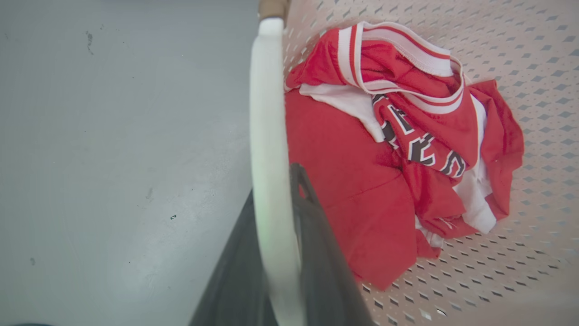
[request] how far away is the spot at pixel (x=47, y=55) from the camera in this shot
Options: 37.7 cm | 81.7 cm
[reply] 37.7 cm
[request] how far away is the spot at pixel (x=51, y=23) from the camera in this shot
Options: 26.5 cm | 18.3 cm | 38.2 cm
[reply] 38.2 cm
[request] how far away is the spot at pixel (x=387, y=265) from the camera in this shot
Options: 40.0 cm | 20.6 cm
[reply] 20.6 cm
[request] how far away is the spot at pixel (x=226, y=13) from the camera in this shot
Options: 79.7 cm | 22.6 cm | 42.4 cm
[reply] 42.4 cm
